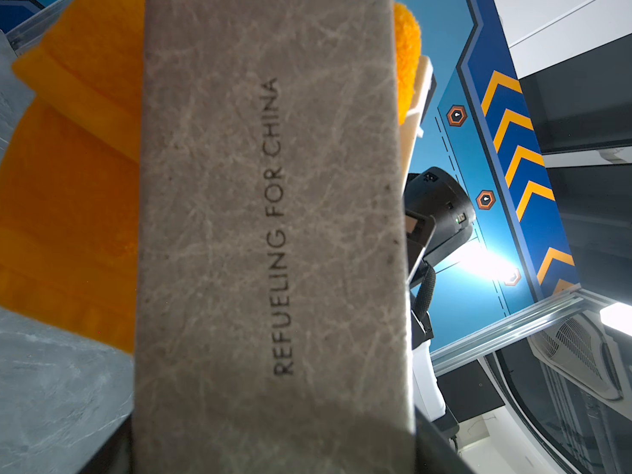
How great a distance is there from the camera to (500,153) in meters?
0.713

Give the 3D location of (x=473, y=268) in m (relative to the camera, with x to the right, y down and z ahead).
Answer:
(0.374, 0.071, 0.760)

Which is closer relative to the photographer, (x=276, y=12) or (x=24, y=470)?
(x=276, y=12)

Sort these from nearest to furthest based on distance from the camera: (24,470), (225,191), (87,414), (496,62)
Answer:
(225,191) < (24,470) < (87,414) < (496,62)

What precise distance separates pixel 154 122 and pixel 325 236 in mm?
52

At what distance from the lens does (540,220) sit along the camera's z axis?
75.6cm

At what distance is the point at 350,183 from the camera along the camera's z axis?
0.244 ft

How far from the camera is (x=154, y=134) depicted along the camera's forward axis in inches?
2.70

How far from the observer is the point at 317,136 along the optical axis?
0.242 ft

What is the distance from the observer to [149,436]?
64mm

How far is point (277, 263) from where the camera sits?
0.234ft

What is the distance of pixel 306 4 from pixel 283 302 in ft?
0.242

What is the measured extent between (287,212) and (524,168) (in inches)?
32.34

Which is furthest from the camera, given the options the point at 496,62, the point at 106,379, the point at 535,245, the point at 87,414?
the point at 535,245

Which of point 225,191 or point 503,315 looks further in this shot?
point 503,315

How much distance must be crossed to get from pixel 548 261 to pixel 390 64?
0.884 m

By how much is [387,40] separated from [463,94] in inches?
28.06

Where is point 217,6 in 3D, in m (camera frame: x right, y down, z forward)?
(-0.027, -0.058, 0.074)

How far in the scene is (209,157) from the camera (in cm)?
7.0

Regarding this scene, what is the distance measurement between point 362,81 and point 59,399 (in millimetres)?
474

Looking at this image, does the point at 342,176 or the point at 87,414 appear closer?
the point at 342,176

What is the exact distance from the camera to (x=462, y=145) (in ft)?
2.293

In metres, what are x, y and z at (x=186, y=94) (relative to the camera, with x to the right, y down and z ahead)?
(-0.034, -0.035, 0.070)
